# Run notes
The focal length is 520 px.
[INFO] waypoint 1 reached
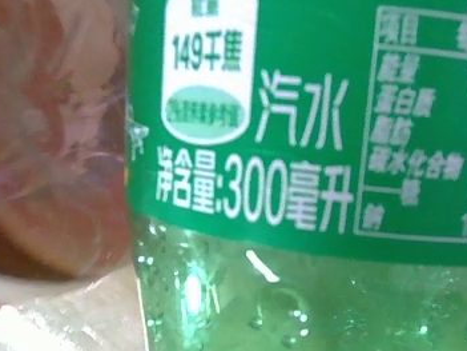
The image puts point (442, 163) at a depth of 2.4 inches.
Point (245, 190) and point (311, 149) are 0.4 inches apart.
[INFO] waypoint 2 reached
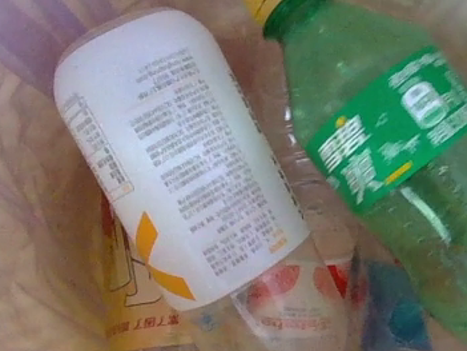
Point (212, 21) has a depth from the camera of 9.7 inches.
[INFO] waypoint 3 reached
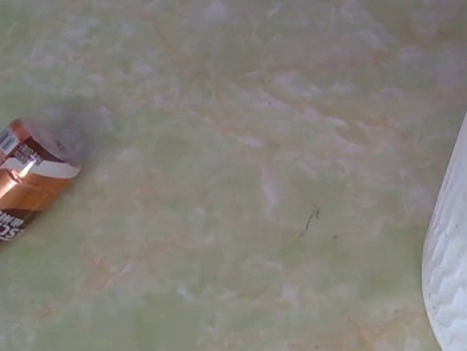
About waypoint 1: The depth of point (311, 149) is 2.4 inches.
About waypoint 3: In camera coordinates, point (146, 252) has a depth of 16.2 inches.
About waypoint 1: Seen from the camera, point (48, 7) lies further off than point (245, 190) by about 0.8 inches.
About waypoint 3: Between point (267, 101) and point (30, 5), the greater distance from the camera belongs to point (30, 5).
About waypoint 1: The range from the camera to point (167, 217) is 2.8 inches.
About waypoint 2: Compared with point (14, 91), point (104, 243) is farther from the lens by 2.2 inches.
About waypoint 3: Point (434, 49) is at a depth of 16.5 inches.
